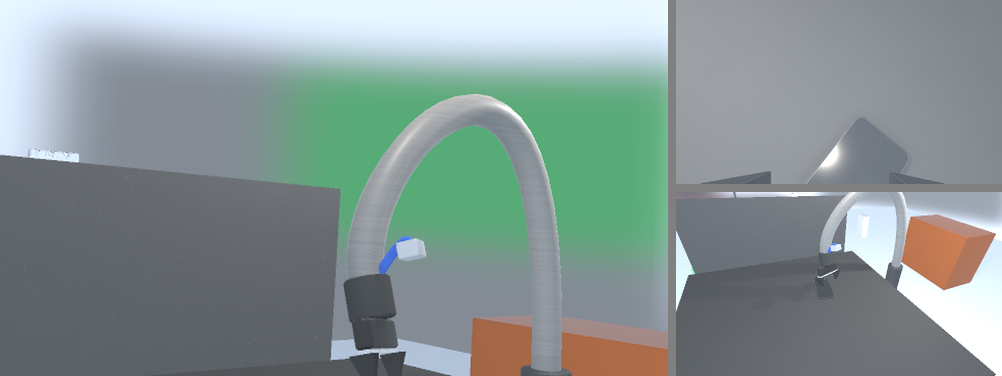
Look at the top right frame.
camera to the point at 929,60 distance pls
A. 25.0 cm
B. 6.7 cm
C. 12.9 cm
A. 25.0 cm
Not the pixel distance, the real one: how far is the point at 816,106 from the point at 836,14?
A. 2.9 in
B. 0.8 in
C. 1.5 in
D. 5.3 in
D. 5.3 in
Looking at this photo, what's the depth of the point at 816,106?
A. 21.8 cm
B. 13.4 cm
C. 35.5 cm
A. 21.8 cm
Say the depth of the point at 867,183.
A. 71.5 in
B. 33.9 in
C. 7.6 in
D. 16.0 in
C. 7.6 in
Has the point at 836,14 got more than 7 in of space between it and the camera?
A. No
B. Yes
B. Yes
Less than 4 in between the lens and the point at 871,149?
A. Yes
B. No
B. No
